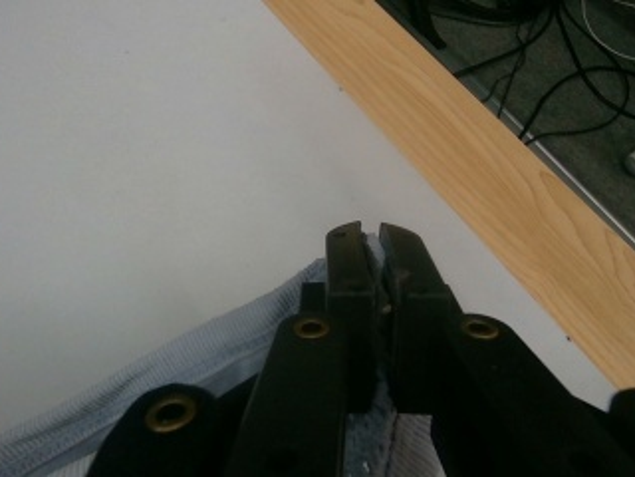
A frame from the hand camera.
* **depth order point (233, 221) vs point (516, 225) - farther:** point (516, 225)
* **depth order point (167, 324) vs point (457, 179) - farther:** point (457, 179)
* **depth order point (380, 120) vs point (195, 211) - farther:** point (380, 120)
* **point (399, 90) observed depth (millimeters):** 316
